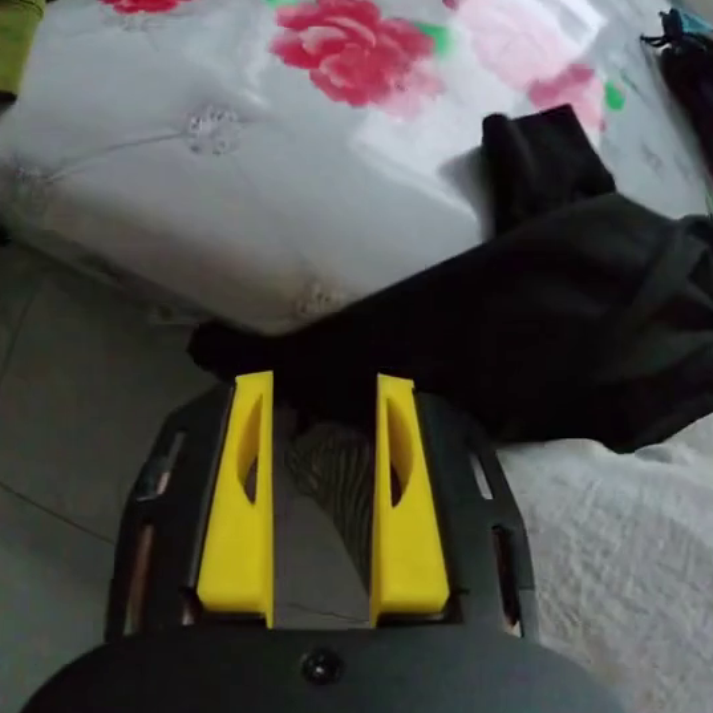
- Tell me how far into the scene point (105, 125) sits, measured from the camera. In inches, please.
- Roughly 6.0 inches
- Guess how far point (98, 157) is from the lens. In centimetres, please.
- Roughly 15.3 centimetres
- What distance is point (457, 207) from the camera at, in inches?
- Roughly 8.6 inches
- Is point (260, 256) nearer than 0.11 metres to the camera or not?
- No
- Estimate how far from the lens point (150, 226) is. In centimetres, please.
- Roughly 16.8 centimetres
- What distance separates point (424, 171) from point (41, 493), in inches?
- Roughly 38.2 inches
